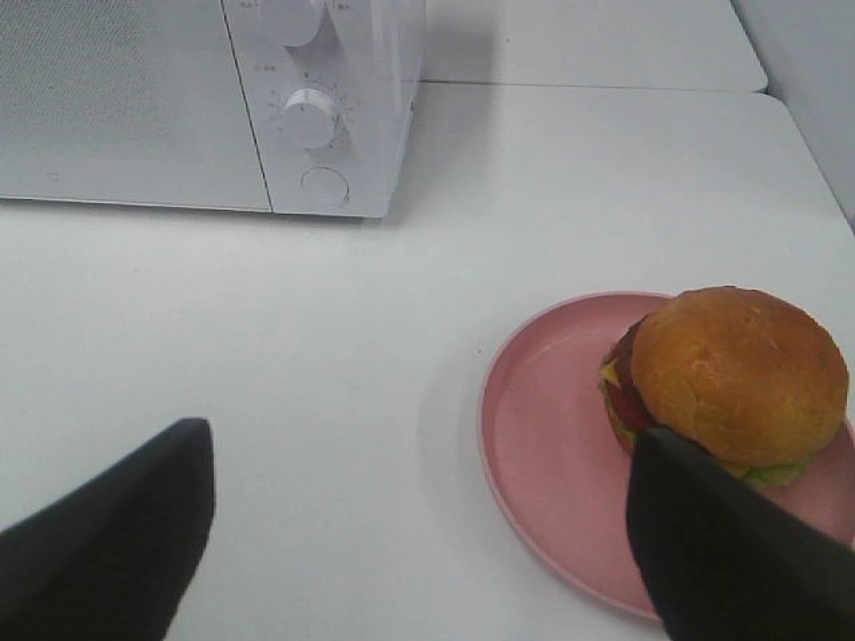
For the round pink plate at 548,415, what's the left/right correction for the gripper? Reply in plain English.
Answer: The lateral offset of the round pink plate at 548,415 from the gripper fingertips is 7.7 cm to the right.
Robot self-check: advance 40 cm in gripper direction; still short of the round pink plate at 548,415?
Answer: No.
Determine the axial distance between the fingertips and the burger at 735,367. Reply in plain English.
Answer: Measured along the approach axis, the fingertips are short of the burger at 735,367 by 17.1 cm.
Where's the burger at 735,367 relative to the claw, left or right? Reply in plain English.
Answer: To bring the tool in line with the burger at 735,367, nudge it right.
